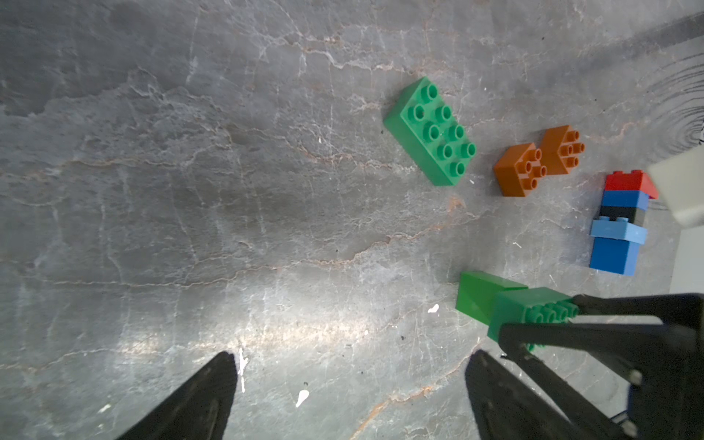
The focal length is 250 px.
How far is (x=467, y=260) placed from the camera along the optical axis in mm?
215

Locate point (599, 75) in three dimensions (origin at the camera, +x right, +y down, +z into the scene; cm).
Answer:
(28.9, -15.9, 28.4)

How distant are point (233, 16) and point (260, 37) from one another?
14 millimetres

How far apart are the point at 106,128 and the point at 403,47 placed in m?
0.169

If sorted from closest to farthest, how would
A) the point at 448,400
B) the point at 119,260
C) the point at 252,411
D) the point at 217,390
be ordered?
the point at 217,390 < the point at 119,260 < the point at 252,411 < the point at 448,400

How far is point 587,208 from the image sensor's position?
304 millimetres

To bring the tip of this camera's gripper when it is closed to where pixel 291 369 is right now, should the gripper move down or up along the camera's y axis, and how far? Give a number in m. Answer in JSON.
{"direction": "down", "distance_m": 0.035}

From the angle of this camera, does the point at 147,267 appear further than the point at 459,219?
No

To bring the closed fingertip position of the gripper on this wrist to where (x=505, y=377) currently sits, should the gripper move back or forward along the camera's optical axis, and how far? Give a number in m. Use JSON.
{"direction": "back", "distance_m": 0.020}

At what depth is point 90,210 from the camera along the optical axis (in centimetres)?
10.5

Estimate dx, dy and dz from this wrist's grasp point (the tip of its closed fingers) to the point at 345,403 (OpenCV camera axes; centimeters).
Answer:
(-0.3, 6.9, 7.8)

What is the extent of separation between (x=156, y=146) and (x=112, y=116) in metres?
0.018

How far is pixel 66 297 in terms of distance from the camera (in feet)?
0.344

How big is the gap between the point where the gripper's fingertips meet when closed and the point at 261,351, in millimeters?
73

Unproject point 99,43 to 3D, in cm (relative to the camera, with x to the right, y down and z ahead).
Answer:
(-10.3, -6.9, 10.2)

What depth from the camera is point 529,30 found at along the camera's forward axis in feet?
0.725

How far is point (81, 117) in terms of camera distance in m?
0.102

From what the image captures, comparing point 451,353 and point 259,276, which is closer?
point 259,276

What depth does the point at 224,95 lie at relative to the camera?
123mm

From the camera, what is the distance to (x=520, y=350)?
14.9 cm

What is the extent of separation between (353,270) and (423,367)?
0.108 meters

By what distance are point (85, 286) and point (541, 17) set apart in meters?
0.375

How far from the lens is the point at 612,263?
0.303m

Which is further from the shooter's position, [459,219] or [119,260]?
[459,219]

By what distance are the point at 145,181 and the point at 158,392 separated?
0.321 ft

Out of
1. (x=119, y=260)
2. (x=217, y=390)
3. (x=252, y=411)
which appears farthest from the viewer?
(x=252, y=411)

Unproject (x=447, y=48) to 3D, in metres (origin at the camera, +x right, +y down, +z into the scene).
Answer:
(0.073, -0.121, 0.182)
